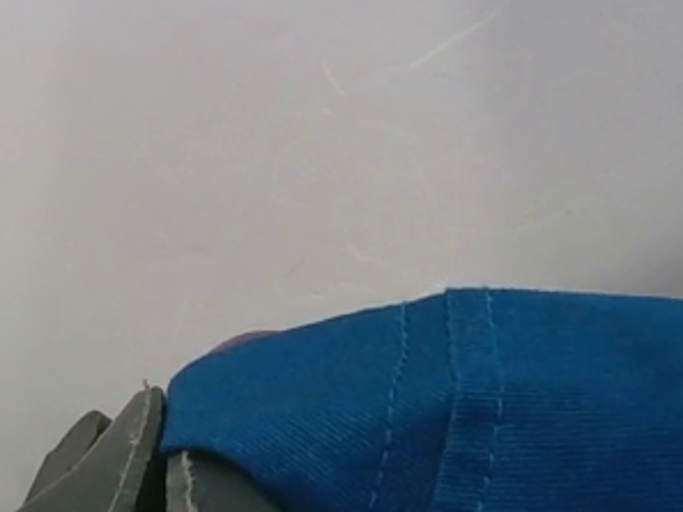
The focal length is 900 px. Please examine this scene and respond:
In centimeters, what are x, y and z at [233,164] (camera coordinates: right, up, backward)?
(-9.5, 7.9, -78.3)

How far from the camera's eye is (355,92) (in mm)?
770

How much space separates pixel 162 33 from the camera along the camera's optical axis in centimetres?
72.5

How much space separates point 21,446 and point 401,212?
45.0 cm

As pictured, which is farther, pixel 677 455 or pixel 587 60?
pixel 587 60

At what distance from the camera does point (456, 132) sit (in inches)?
31.35

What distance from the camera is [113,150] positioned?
762 millimetres

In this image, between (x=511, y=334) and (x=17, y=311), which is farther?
(x=17, y=311)

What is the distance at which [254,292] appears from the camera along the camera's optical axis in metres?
0.840

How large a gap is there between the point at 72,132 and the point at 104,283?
148 mm

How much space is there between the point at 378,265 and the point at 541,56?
0.738 feet

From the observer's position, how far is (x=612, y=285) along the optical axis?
886mm

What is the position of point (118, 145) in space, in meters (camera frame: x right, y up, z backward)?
(-0.192, 0.095, -0.761)

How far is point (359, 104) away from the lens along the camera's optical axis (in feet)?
2.540

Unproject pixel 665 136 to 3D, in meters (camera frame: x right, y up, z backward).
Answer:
(0.274, 0.101, -0.825)

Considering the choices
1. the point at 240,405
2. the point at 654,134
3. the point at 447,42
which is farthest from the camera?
the point at 654,134

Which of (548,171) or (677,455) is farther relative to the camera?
(548,171)

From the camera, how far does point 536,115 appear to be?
800 mm

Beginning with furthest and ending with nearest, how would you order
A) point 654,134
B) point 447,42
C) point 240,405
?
point 654,134, point 447,42, point 240,405

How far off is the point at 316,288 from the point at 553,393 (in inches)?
28.55

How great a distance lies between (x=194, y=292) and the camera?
83.2 centimetres

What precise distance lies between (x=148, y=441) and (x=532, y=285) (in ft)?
2.580

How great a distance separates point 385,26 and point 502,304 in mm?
641
